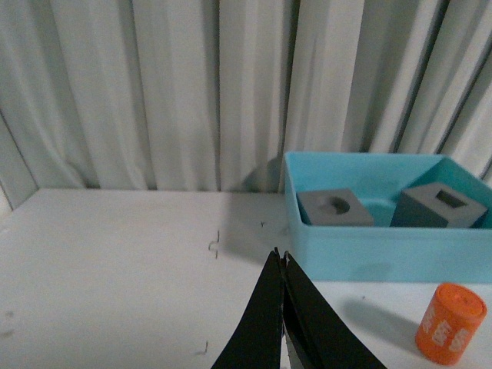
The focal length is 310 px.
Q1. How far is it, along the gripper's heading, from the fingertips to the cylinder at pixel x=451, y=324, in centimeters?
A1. 12.3 centimeters.

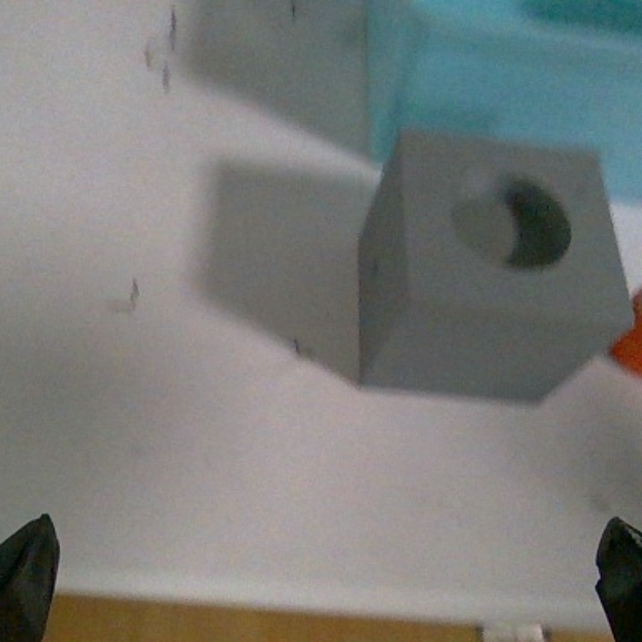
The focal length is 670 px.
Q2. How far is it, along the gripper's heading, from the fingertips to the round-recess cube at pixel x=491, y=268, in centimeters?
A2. 17.1 centimeters.

